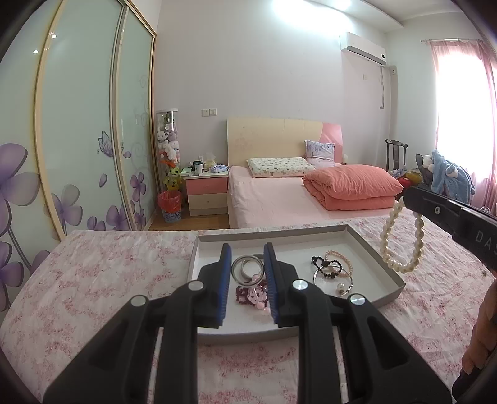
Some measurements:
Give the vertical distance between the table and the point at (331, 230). 2.3 centimeters
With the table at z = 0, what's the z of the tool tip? 14.6 centimeters
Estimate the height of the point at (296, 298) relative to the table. 16.6 centimeters
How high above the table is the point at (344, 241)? 0.0 centimeters
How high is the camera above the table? 23.1 centimeters
